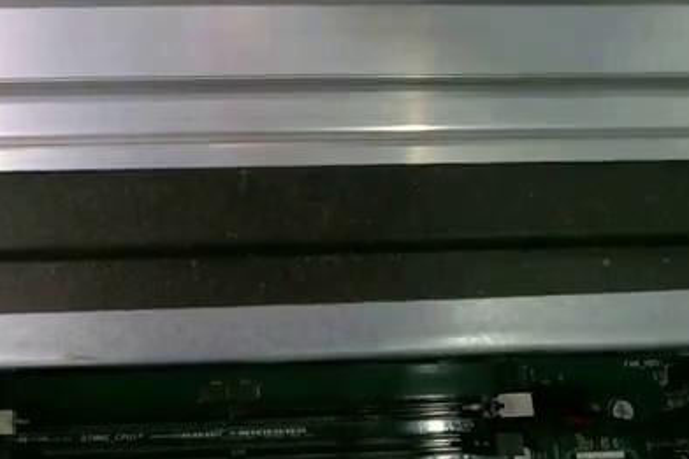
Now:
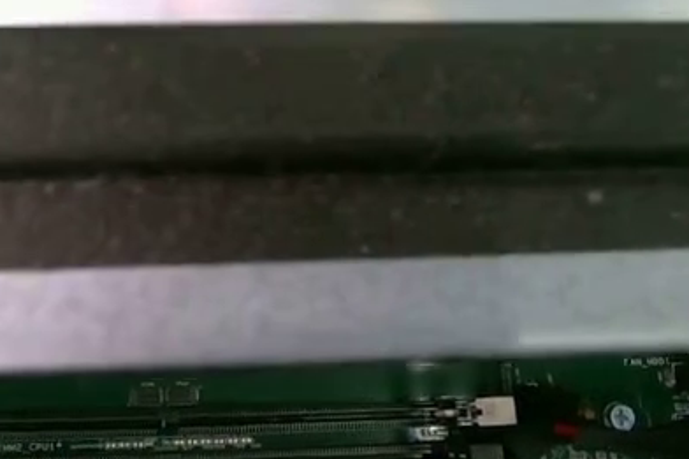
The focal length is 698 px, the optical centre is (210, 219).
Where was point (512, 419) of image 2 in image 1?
[529, 411]
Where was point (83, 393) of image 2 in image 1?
[161, 390]
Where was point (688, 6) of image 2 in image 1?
[679, 47]
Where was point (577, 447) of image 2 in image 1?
[585, 435]
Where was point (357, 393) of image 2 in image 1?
[395, 390]
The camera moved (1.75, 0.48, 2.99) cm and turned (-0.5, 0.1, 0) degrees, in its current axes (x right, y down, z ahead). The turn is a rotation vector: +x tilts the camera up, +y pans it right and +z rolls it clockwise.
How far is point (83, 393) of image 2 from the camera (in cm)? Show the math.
Match in image 1: (161, 390)
Lens distortion: small
Corrected for the turn = (161, 390) rotated by (0.5, -0.1, 0) degrees = (160, 384)
Parallax in x = 160 - 83 = 77 px
Pixels from centre = 160 - 210 = -50 px
Depth = (focal length * move right - pixels from centre * move ahead) / parallax = (698 * 1.75 - (-50) * 2.99) / 77 = (1221.5 - (-149.5)) / 77 = 1371 / 77 = 17.8 cm
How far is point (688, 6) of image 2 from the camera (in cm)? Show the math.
Match in image 1: (679, 47)
Lens distortion: too large to triangulate
Depth ≈ 24.2 cm
